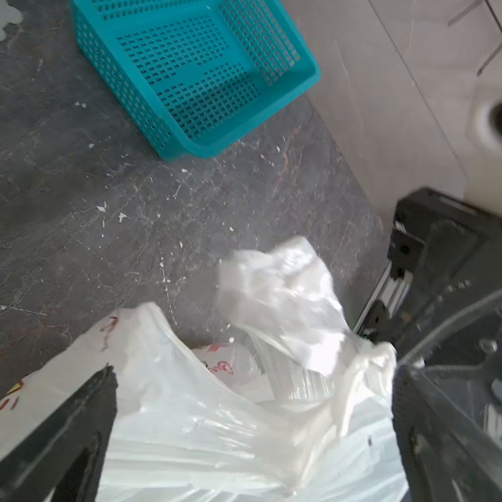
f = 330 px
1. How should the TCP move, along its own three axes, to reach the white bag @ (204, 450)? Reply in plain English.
In the end effector's own frame, reaching the white bag @ (204, 450) takes a move of 2.1 centimetres left, 6.3 centimetres down and 1.8 centimetres forward.
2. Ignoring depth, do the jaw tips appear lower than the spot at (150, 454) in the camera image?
No.
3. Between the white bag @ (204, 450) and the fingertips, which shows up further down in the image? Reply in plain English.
The white bag @ (204, 450) is further down in the image.
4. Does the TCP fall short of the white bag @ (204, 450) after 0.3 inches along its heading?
Yes.
